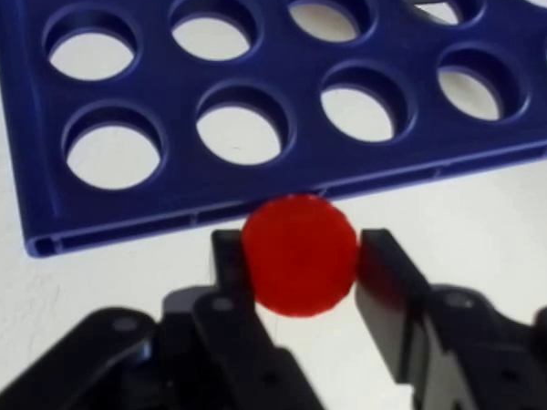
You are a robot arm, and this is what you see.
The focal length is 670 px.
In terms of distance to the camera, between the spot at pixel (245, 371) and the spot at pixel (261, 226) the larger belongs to the spot at pixel (261, 226).
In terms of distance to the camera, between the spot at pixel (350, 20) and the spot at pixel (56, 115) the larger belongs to the spot at pixel (350, 20).
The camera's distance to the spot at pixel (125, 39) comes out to 18.5 cm.
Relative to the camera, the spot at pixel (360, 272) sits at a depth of 16.9 cm.
